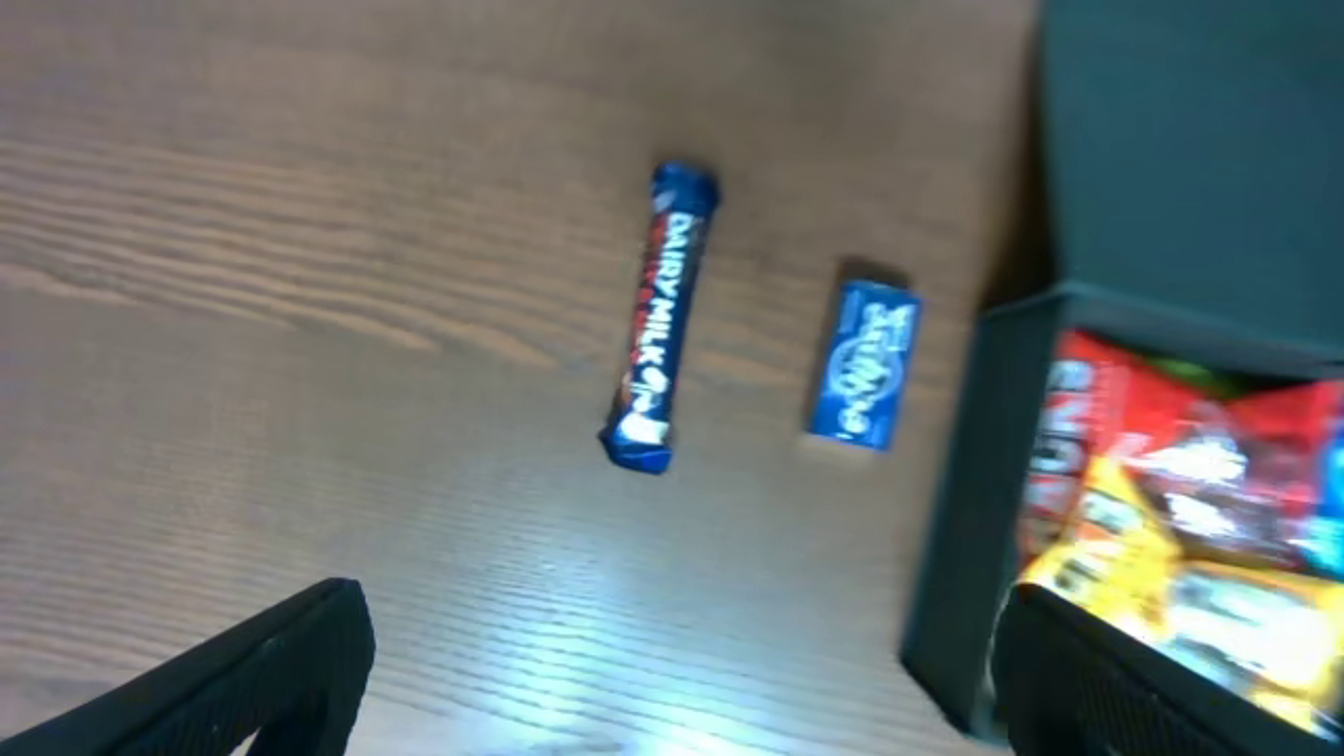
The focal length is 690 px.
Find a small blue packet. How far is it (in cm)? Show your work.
Position in the image: (864, 362)
Endpoints: (846, 445), (883, 283)
Size in pixels = √((883 − 846)² + (445 − 283)²) = 166 px
Actual size ≈ 7.9 cm
Distance = focal length × actual size / size in pixels = 690 × 7.9 / 166 = 32.8 cm
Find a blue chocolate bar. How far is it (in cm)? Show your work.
Position in the image: (654, 316)
Endpoints: (630, 470), (687, 164)
Size in pixels = √((687 − 630)² + (470 − 164)²) = 311 px
Actual size ≈ 14.9 cm
Distance = focal length × actual size / size in pixels = 690 × 14.9 / 311 = 33.1 cm
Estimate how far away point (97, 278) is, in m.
0.342
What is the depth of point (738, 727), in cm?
34.1
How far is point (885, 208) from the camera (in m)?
0.350
